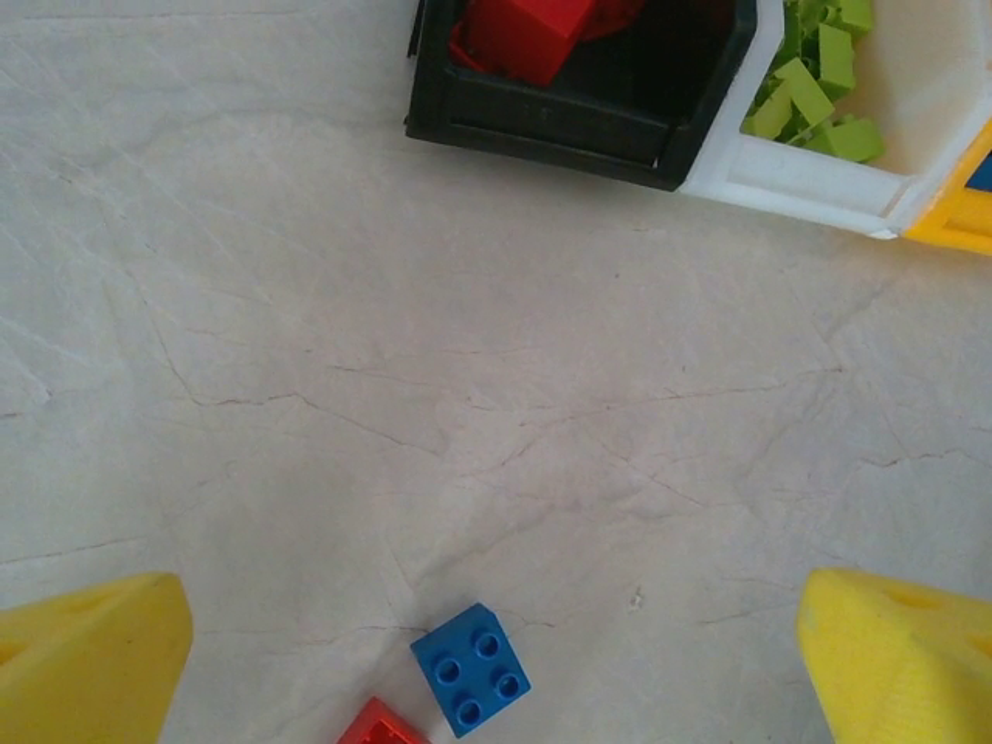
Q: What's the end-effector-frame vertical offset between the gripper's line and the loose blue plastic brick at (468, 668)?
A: 11.4 cm down
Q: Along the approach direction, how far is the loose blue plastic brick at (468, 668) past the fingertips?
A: 7.8 cm
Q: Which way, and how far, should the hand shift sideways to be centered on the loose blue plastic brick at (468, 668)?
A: 0.7 cm to the left
